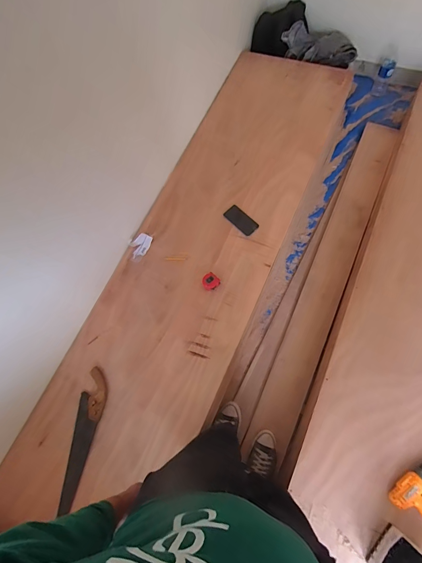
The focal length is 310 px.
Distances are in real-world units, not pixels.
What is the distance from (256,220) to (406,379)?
812 millimetres

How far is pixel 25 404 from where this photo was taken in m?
1.121

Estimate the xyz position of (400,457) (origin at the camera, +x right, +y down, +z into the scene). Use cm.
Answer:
(62.0, 57.8, 101.8)

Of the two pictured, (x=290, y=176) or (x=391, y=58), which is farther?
(x=391, y=58)

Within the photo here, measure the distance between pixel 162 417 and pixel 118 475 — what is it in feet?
0.731

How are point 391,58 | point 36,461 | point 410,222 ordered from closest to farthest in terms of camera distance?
point 36,461
point 410,222
point 391,58

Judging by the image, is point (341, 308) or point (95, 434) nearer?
point (95, 434)

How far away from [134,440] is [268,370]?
615mm

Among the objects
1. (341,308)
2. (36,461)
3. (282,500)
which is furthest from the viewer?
(341,308)

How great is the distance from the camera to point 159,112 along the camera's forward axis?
4.750 ft

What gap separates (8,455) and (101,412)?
35.9 cm

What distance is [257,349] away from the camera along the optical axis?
140.6 cm

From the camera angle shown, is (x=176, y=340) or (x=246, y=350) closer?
(x=176, y=340)

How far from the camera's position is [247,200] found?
1332 millimetres

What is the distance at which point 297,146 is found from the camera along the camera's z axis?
53.69 inches

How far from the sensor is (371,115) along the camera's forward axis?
5.619 feet

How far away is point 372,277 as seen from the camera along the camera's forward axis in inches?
47.92

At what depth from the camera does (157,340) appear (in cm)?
118.4

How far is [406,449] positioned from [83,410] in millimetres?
1114

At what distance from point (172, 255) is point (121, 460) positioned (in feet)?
2.489

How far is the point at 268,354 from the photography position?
1384mm

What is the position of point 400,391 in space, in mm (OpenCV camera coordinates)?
(673, 390, 1102)

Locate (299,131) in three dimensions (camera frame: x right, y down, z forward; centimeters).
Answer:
(39.5, -66.6, 138.1)
